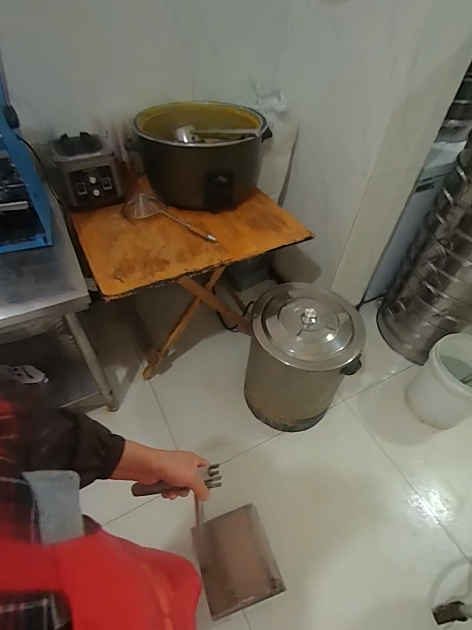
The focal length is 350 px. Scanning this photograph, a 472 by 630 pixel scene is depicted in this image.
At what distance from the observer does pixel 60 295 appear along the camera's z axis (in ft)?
3.070

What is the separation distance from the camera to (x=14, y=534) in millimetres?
187

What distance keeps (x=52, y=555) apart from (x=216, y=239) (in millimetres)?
1092

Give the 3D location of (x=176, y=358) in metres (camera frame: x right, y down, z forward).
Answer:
(-0.286, 0.210, 1.662)

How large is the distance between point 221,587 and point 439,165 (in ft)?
5.419

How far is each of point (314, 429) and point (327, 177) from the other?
1101 mm

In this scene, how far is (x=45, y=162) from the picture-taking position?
1.122m

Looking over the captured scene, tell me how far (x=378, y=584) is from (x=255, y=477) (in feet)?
1.756

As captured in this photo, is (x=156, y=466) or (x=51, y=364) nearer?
(x=156, y=466)

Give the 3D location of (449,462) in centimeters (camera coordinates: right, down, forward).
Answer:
(92.4, 63.6, 149.4)

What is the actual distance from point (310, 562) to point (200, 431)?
63.0 cm

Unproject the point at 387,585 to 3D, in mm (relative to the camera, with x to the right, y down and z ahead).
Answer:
(521, 934, 1191)

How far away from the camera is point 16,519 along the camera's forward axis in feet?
0.637

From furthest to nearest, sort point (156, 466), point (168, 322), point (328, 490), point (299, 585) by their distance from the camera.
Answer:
point (168, 322)
point (328, 490)
point (299, 585)
point (156, 466)

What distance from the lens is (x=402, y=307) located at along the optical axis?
170.9 cm

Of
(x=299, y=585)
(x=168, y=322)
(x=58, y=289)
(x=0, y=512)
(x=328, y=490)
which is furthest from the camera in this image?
(x=168, y=322)

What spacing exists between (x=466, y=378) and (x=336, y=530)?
2.725ft

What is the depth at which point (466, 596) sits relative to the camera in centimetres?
116.3

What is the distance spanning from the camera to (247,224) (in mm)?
1327

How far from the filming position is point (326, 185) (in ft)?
4.971

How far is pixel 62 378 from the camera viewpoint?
1.319 metres

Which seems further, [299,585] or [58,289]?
[299,585]
